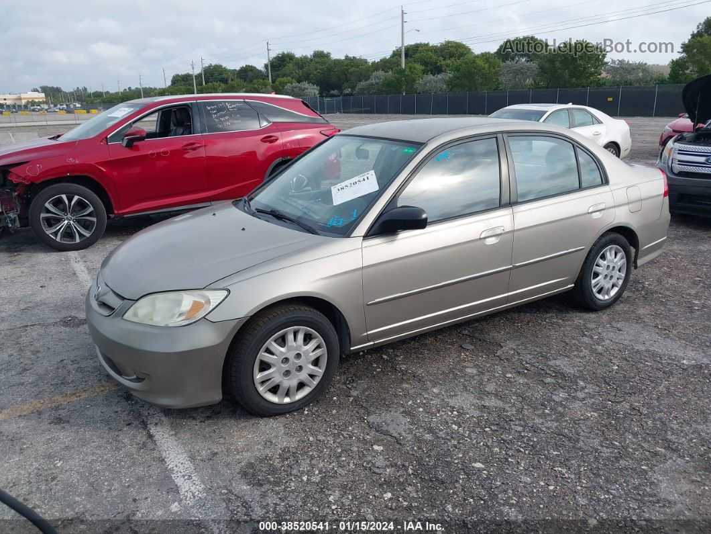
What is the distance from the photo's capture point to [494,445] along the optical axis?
316 centimetres

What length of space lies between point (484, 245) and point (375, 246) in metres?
0.86

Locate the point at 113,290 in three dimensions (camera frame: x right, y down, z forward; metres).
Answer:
(-1.40, 0.14, 3.46)

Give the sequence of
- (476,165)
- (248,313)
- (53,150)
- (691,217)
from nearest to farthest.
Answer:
(248,313)
(476,165)
(53,150)
(691,217)

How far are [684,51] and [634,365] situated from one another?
56865mm

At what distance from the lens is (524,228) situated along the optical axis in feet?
13.8

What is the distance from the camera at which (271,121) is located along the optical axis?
8.09 meters

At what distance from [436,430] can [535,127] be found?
248cm

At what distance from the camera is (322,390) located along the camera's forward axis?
11.7 ft

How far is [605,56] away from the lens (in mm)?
51375

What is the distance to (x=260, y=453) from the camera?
312 cm

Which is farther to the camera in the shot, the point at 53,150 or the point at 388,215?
the point at 53,150

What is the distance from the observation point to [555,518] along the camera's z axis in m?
2.64

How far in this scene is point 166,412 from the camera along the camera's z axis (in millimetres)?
3520

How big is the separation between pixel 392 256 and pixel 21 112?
2707 inches

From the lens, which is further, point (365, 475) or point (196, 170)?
point (196, 170)

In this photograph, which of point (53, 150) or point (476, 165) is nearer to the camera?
point (476, 165)

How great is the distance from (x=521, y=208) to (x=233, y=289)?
2161mm

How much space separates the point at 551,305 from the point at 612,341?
751 mm

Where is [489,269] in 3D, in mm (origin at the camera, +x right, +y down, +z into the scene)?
(917, 18, 4090)

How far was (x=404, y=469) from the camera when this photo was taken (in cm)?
297

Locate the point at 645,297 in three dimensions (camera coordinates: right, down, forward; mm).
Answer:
(2582, 269, 5336)

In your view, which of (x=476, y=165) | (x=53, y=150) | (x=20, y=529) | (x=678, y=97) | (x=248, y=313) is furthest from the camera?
(x=678, y=97)
